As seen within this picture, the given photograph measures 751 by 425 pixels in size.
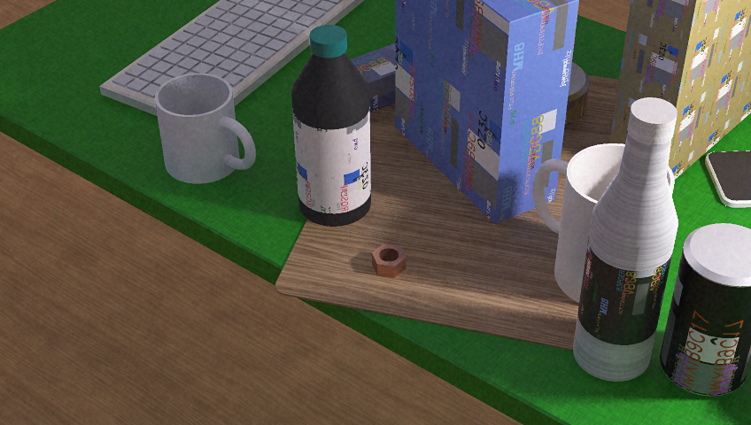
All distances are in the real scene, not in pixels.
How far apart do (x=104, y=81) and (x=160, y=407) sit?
2.825ft

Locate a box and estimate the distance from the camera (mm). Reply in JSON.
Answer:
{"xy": [486, 93], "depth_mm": 973}

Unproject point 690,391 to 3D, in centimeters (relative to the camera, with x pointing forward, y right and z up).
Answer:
(88.5, 23.7, -13.5)

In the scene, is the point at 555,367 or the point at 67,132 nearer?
the point at 555,367

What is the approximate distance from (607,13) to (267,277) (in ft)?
6.779

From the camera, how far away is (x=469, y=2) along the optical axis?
0.947 metres

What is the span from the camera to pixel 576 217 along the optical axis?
916mm

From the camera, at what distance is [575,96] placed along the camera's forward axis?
1131mm

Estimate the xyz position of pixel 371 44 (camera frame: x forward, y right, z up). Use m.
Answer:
(1.271, -0.004, 0.182)

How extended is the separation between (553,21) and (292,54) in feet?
1.275

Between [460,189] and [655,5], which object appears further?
[460,189]

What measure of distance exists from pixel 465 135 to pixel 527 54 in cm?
11.8

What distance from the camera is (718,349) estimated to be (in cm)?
84.9

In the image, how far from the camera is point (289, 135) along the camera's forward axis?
3.760 ft

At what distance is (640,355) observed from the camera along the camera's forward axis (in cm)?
88.4

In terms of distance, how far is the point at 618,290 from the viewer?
0.838 metres

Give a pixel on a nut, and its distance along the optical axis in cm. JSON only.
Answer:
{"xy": [389, 255], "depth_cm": 100.0}

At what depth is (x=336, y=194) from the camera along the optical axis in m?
1.014

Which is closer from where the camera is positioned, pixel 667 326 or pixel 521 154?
pixel 667 326
